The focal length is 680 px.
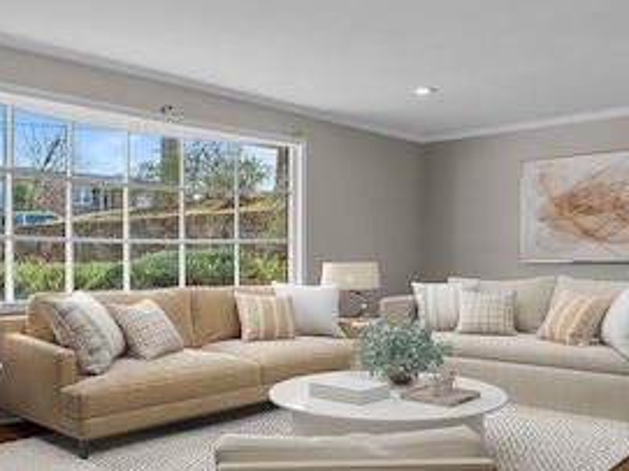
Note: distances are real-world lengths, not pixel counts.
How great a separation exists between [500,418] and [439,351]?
121cm

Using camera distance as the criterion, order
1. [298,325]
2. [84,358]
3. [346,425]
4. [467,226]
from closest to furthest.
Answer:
[346,425] < [84,358] < [298,325] < [467,226]

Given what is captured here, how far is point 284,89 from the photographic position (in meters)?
5.67

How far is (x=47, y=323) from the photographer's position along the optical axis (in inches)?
151

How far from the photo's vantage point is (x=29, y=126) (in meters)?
4.54

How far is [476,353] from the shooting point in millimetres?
5057

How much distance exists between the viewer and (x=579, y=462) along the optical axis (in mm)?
3519

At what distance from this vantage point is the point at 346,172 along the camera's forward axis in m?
6.91

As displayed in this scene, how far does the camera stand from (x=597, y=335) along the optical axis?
4.95m

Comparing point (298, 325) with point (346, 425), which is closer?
point (346, 425)

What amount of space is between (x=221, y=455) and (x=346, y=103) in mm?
5122

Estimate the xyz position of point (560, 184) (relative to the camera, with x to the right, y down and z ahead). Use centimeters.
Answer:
(233, -48, 690)

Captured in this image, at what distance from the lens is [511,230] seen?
23.7ft

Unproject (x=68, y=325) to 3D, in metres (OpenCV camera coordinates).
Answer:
(-1.38, 0.51, 3.64)

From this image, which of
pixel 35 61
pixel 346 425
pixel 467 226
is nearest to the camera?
pixel 346 425

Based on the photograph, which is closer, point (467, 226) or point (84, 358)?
point (84, 358)

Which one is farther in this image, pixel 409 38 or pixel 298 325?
pixel 298 325

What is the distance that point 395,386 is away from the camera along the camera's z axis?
3500 mm

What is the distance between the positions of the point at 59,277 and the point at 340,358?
2081 mm

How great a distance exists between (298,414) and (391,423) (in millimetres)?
413

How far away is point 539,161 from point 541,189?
0.92 ft

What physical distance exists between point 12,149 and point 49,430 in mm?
1921

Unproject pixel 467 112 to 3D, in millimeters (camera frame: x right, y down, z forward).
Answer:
(1412, -1156, 6727)
